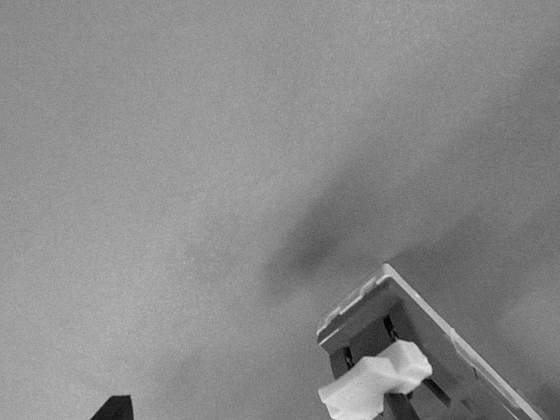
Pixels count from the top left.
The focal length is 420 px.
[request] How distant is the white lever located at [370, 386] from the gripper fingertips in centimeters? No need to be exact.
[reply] 5
